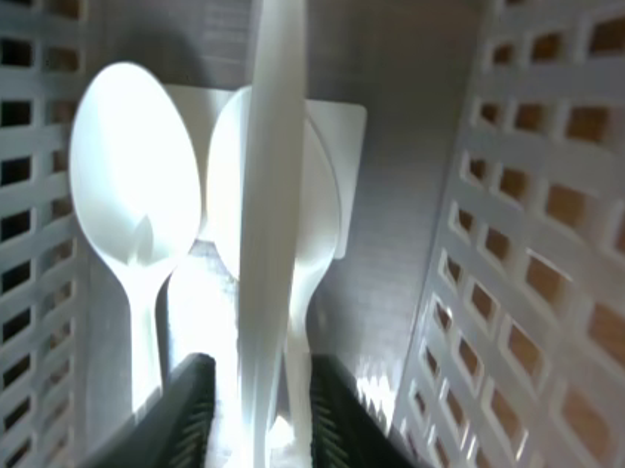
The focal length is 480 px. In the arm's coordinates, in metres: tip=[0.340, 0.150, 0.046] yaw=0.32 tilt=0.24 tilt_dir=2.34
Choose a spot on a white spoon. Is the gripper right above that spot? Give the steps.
White spoon: at (134, 166)
Where the gripper would land: (279, 289)
Error right in the picture ≈ -0.041 m
Error up in the picture ≈ 0.039 m
Picture right, in the arm's axes = (cos(yaw), sin(yaw)) = (cos(0.32), sin(0.32)) = (0.949, 0.315)
Picture up, in the arm's axes = (-sin(yaw), cos(yaw)) = (-0.315, 0.949)
Move = error right * picture right + error up * picture up = -0.041 * (0.949, 0.315) + 0.039 * (-0.315, 0.949) = (-0.051, 0.024) m
New position = tip + move = (0.340, 0.150) + (-0.051, 0.024) = (0.289, 0.174) m
Distance to move = sqrt((-0.051)^2 + 0.024^2) = 0.056 m
Lined up (within 0.02 m)? 0.056 >= 0.02, so no
